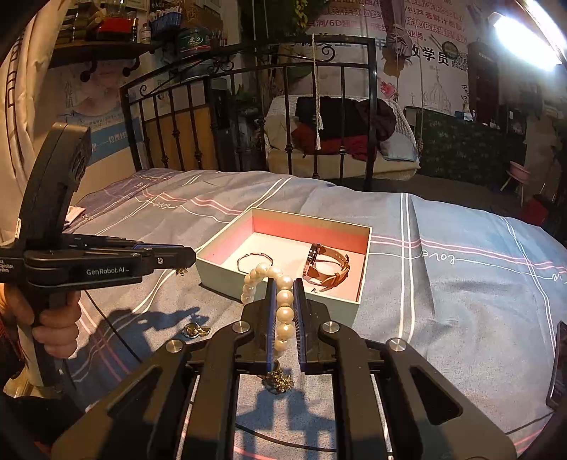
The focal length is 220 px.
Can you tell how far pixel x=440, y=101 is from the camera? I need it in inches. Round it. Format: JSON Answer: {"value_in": 70}
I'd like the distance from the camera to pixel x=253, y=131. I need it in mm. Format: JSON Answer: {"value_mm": 2198}
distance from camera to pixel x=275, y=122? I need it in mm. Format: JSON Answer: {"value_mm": 1519}
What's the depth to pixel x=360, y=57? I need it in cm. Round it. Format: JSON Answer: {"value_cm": 177}
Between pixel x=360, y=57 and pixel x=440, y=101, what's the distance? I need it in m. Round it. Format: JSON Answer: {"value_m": 1.09}
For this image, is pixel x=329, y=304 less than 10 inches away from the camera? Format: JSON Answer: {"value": true}
